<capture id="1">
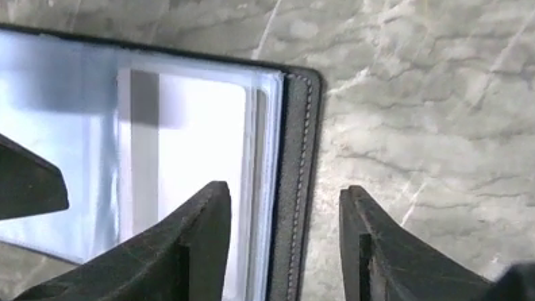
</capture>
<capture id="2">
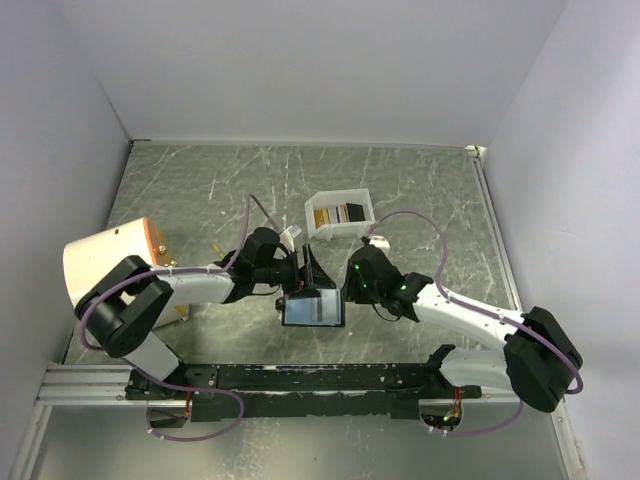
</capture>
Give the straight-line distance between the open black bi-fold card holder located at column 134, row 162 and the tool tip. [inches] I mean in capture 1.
3.5

